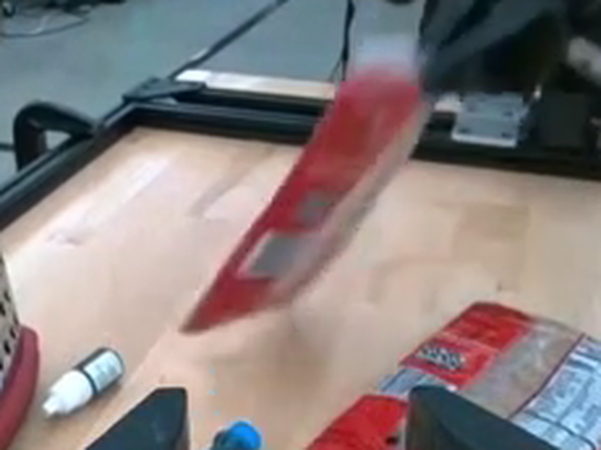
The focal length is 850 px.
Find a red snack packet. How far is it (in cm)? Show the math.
Pixel: (307, 205)
Edges: (246, 315), (408, 68)
Size in pixels = sqrt((408 - 246)^2 + (315 - 68)^2) = 295 px
True size: about 13.6 cm
Distance = focal length * true size / size in pixels = 850 * 13.6 / 295 = 39.2 cm
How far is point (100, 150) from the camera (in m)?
0.719
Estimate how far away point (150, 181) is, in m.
0.669
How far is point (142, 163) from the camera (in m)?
0.701
